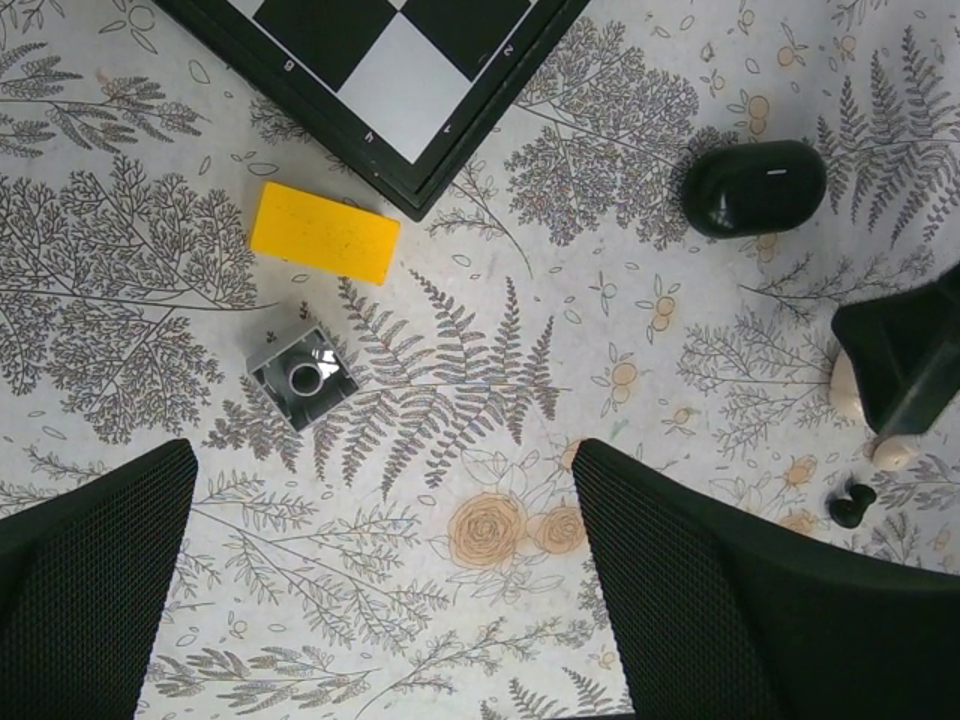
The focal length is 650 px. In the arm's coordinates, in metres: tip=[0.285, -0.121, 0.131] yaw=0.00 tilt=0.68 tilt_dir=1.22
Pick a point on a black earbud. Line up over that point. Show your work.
Black earbud: pixel (845, 509)
Where the gripper would land: (319, 354)
Error right in the image ≈ 0.290 m
Error up in the image ≈ -0.107 m
Image right, in the arm's axes = (cos(yaw), sin(yaw)) = (cos(0.00), sin(0.00)) = (1.000, 0.000)
Image up, in the arm's axes = (-sin(yaw), cos(yaw)) = (0.000, 1.000)
Move = error right · image right + error up · image up = 0.290 · (1.000, 0.000) + (-0.107) · (0.000, 1.000) = (0.290, -0.107) m
Goal = tip + move = (0.285, -0.121) + (0.290, -0.107) = (0.575, -0.228) m
Distance to move = √(0.290² + (-0.107)²) = 0.309 m
Lined up before the move (within 0.02 m)? 0.309 ≥ 0.02, so no
